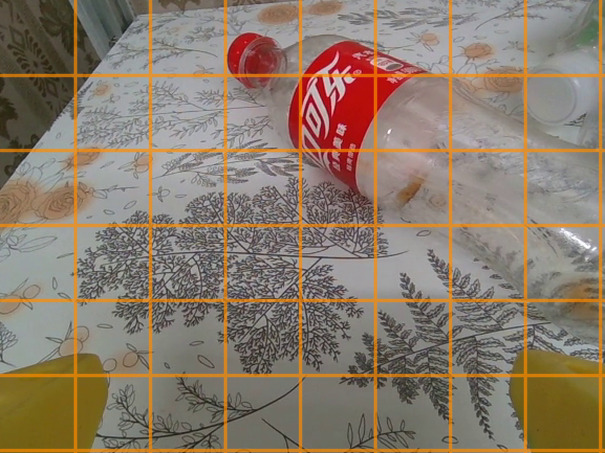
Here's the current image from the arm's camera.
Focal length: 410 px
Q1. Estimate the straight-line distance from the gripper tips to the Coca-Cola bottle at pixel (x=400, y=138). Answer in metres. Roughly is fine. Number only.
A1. 0.10

